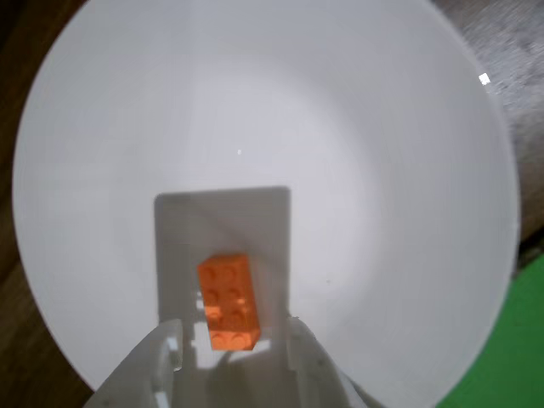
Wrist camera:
Q: How far does the spot at pixel column 315, row 75 sit from the spot at pixel column 100, row 236? (in cm)
A: approximately 10.9 cm
Q: Calculate the distance from the spot at pixel column 307, row 291 to the spot at pixel column 308, row 118. (in cm)
A: approximately 6.5 cm
Q: What's the length of the vector from the spot at pixel column 366, row 204 to the spot at pixel column 139, row 186? (in cm)
A: approximately 9.2 cm
Q: What distance is the spot at pixel column 100, row 236 from the camera at? (in cm)
A: approximately 13.2 cm
Q: I need to know: is the spot at pixel column 366, row 204 over 20 cm from the camera?
A: no
